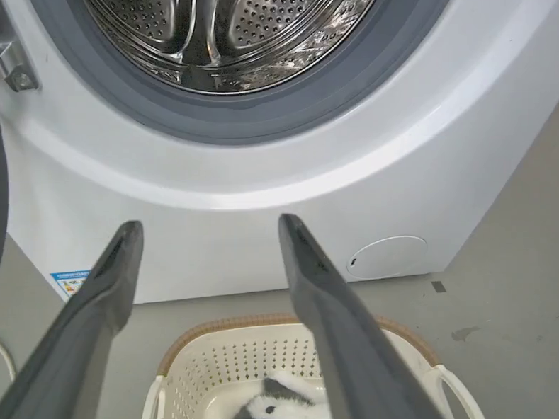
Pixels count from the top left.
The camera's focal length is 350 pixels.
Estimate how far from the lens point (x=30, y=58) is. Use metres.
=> Point (x=30, y=58) sits about 0.252m away.
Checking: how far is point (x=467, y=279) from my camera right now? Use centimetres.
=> I'd estimate 64.3cm.
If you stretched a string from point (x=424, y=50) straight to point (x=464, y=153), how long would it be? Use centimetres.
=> I'd say 13.0cm.
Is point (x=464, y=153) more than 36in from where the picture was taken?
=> No.
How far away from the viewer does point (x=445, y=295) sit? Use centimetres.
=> It's 62.0cm away.
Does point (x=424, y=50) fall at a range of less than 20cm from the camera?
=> No.
